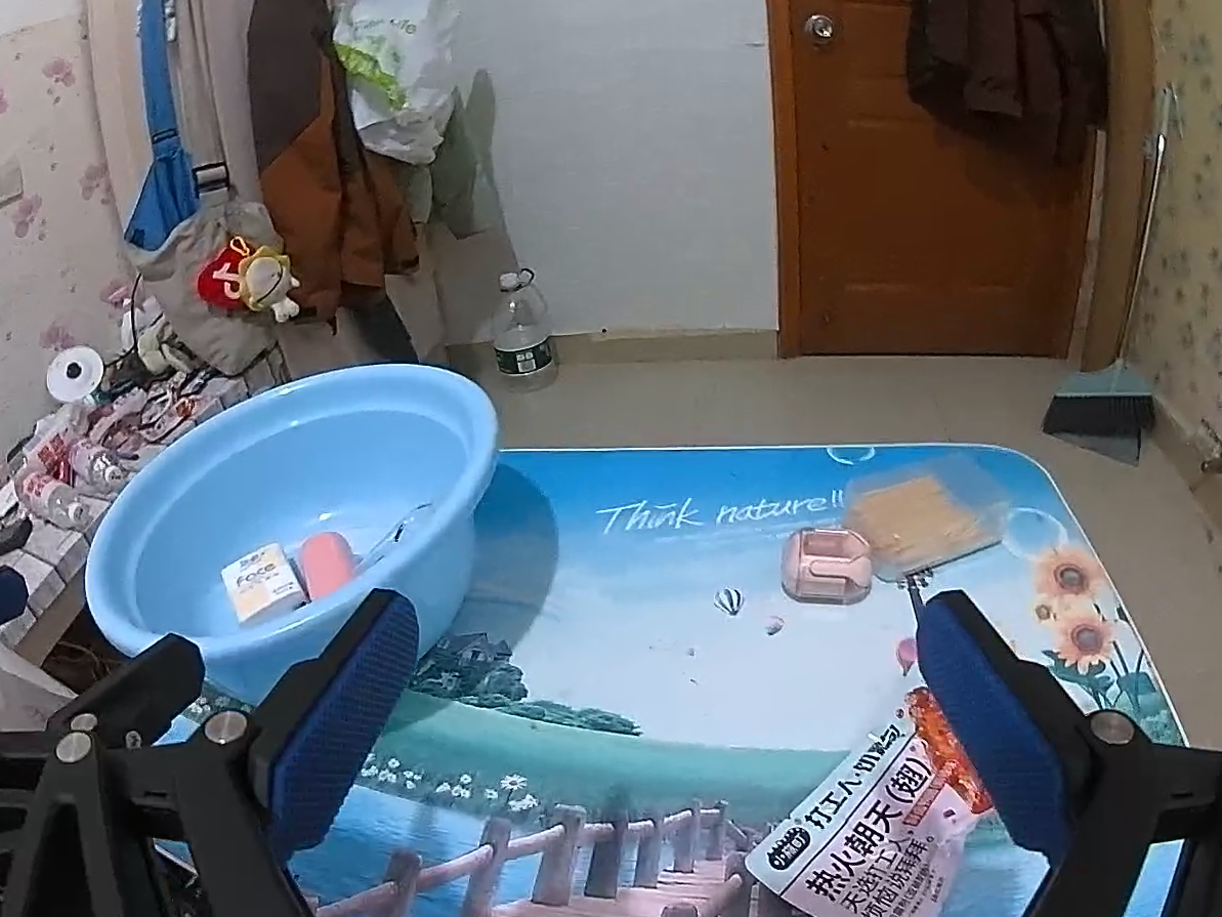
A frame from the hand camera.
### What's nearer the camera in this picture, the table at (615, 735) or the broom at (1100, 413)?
table

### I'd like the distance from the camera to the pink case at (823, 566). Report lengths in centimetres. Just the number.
30.4

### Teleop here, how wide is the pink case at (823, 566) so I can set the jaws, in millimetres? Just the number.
47

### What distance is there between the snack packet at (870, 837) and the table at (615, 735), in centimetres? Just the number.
12.0

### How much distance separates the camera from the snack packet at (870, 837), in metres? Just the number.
0.191

